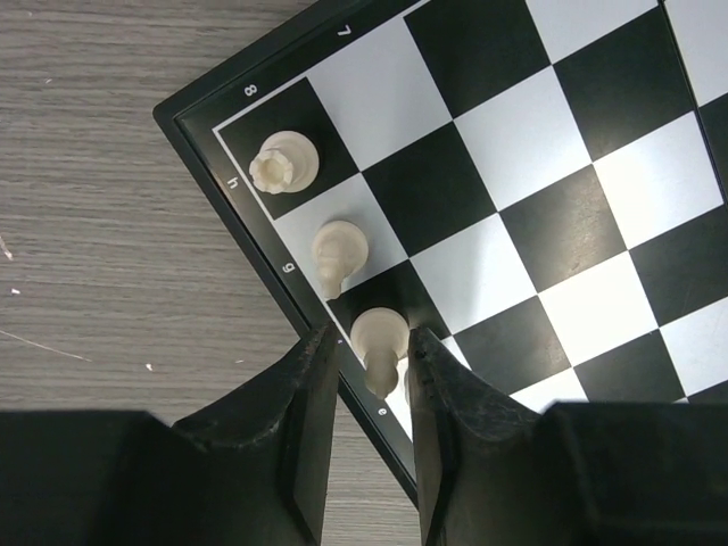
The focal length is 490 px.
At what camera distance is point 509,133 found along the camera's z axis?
14.5 cm

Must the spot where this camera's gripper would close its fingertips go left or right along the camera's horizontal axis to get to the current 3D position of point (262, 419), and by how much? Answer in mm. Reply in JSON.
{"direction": "left", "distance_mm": 18}

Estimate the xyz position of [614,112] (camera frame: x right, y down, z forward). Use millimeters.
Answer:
(74, -47, 142)

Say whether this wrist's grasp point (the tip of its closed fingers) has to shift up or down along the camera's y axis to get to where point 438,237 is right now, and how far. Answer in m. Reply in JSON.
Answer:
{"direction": "up", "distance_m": 0.030}

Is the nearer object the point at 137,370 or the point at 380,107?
the point at 380,107

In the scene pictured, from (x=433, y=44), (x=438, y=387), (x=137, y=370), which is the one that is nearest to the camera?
(x=438, y=387)

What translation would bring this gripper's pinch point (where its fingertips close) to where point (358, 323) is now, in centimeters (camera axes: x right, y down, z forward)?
(-0.4, -0.2, 1.4)

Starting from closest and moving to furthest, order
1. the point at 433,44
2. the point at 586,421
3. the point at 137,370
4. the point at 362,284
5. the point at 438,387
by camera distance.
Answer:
the point at 586,421, the point at 438,387, the point at 433,44, the point at 362,284, the point at 137,370

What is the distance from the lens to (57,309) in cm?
18.9

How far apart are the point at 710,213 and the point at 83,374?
0.766 feet

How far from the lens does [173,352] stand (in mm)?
193

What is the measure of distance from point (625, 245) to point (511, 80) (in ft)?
0.209

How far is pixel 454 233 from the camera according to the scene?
0.511ft

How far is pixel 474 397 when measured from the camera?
87 mm

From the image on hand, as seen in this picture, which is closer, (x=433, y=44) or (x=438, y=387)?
(x=438, y=387)

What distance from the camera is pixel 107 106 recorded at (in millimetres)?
163

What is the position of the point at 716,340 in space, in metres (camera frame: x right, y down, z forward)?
(0.121, 0.023, 0.164)

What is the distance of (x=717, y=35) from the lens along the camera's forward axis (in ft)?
0.438

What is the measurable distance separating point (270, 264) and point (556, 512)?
13.8 cm

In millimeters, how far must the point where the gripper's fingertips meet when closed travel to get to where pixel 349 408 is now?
45

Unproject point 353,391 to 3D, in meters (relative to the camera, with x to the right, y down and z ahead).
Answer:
(-0.004, 0.043, 0.178)

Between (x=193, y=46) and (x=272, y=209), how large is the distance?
0.188 feet

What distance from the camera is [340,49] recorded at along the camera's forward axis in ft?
0.459

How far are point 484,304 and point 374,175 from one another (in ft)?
0.183

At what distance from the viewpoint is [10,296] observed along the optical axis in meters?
0.188

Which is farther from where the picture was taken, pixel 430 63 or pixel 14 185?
pixel 14 185

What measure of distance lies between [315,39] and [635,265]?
121mm
